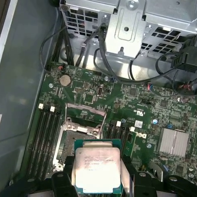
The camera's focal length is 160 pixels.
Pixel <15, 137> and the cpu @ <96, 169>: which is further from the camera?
Probably pixel <15, 137>.
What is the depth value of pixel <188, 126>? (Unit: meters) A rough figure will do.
Depth: 0.29 meters.
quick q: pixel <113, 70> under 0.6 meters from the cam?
Yep.
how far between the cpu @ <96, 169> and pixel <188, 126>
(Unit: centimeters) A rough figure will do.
About 22 centimeters apart.
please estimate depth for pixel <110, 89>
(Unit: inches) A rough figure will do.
Approximately 12 inches.
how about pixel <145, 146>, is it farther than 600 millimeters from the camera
Nope.
